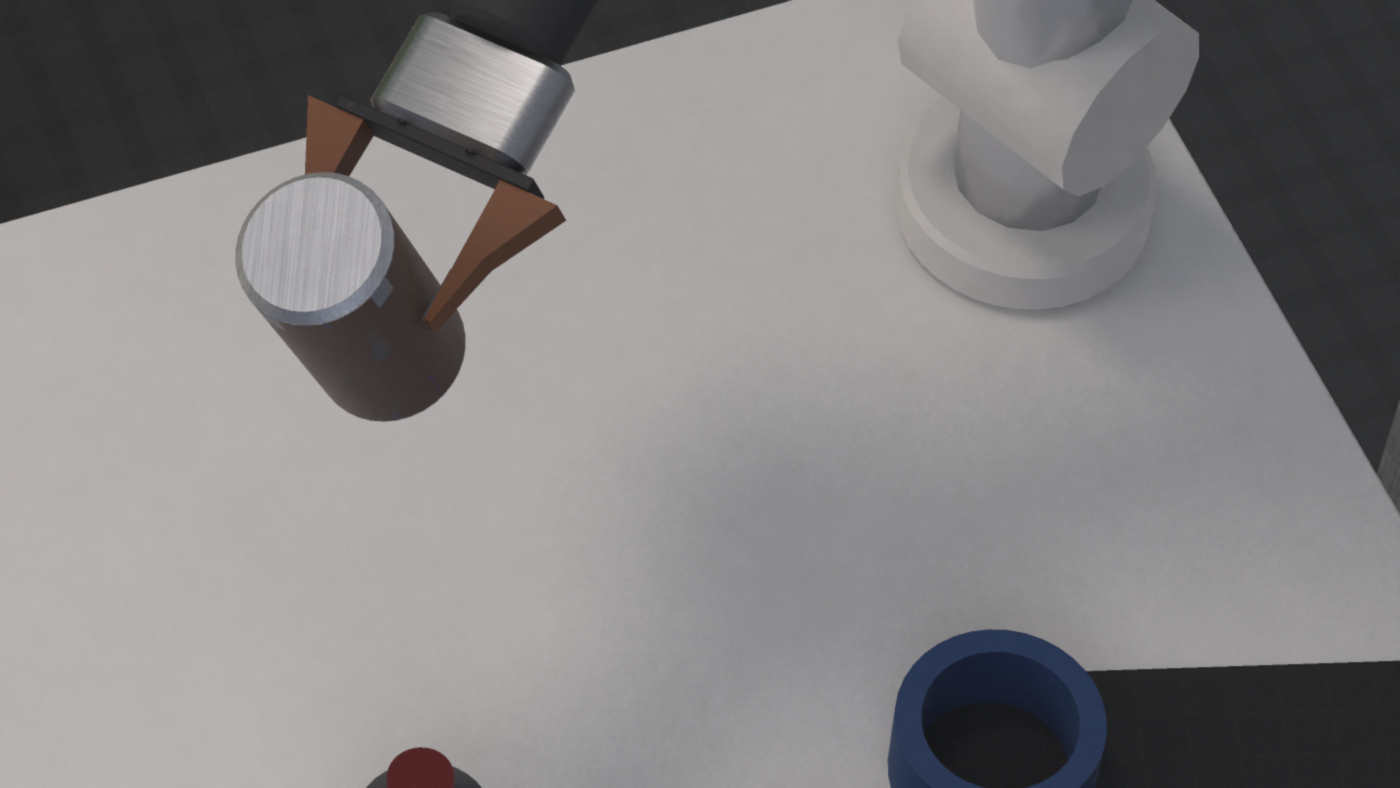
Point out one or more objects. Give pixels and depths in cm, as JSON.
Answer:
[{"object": "can", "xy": [348, 296], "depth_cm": 156.7}]

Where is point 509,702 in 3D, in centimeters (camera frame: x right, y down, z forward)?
(-9.3, 15.1, 194.0)

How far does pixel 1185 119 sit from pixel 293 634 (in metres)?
1.445

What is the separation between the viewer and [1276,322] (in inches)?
82.12

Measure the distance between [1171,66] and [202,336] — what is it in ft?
1.703

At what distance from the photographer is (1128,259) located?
2.086 metres

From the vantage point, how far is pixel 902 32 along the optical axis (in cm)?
200.6

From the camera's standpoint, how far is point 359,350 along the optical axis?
1601mm

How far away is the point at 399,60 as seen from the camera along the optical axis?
5.437 feet

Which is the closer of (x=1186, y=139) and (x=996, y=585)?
(x=996, y=585)

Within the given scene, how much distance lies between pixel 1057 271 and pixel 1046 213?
3.1 centimetres

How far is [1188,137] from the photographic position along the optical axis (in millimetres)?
3217

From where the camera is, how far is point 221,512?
199.8 cm

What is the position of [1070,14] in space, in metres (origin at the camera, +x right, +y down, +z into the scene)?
(0.180, -0.184, 1.920)

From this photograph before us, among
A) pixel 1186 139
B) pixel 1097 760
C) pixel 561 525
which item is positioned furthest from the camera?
pixel 1186 139

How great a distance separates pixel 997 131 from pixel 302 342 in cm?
52.2

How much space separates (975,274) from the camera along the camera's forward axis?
2067 millimetres

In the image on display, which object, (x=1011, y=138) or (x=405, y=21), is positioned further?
(x=405, y=21)
